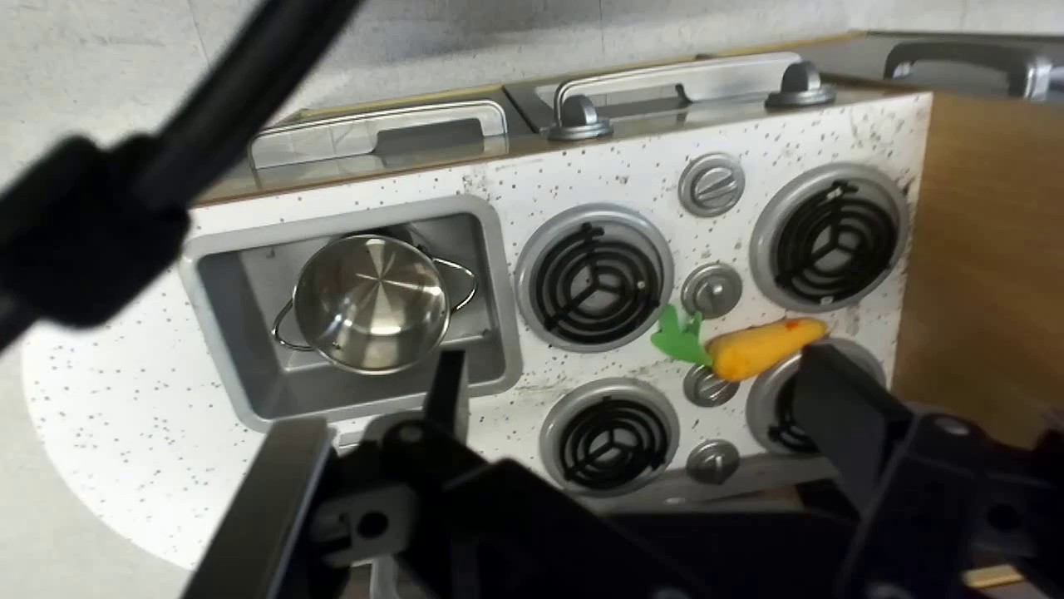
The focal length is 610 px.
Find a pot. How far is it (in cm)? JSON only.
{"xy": [373, 304], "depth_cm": 52.9}
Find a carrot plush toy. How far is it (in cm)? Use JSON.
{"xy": [765, 349], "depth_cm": 54.9}
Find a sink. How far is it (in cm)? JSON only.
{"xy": [509, 333], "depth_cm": 54.1}
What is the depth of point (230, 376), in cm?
52.7
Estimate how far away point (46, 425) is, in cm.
52.2
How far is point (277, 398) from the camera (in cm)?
57.0
